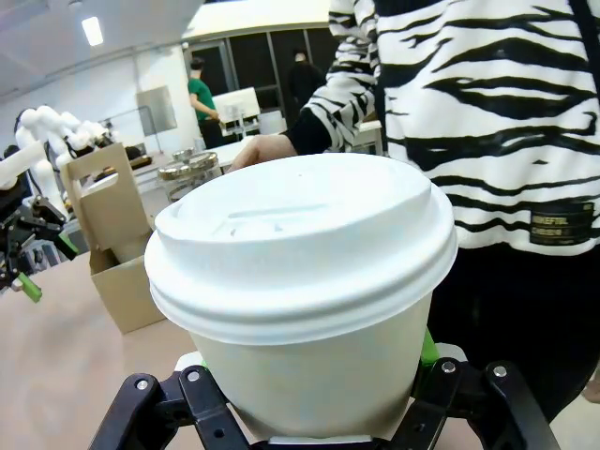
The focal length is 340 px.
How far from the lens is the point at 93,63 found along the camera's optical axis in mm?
4714

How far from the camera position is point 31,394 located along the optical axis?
0.286 meters

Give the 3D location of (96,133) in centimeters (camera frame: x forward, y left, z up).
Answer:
(181.9, 127.4, 61.6)

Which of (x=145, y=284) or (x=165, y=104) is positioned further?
(x=165, y=104)

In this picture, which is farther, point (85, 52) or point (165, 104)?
point (165, 104)

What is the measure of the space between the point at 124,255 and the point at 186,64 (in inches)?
248.16

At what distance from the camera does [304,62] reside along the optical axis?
13.332ft

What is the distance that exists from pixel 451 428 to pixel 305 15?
7402 millimetres

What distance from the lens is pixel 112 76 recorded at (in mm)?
4994

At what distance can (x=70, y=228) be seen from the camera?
1.698m

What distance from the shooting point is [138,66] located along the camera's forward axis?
203.96 inches

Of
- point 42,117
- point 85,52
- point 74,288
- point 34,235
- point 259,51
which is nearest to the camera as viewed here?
point 34,235

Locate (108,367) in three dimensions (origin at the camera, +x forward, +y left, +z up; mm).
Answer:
(329, 220, -156)

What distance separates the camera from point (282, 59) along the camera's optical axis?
6.351 metres

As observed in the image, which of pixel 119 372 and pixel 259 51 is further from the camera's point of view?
pixel 259 51

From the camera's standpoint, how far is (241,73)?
605.3cm

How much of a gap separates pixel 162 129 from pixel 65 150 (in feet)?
12.628

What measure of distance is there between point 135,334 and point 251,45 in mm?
6805

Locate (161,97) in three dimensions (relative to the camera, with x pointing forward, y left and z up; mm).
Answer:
(5537, 2500, 2446)

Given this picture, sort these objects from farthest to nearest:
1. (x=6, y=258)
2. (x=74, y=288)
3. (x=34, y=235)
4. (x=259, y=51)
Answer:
(x=259, y=51) → (x=74, y=288) → (x=34, y=235) → (x=6, y=258)

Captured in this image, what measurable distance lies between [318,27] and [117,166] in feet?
24.452

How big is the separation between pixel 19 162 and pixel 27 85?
6247 millimetres

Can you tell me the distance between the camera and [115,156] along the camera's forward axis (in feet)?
1.304
